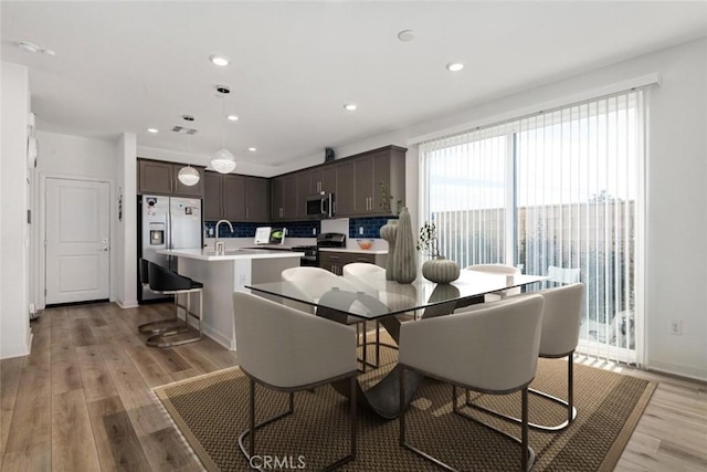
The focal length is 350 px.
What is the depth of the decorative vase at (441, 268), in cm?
217.4
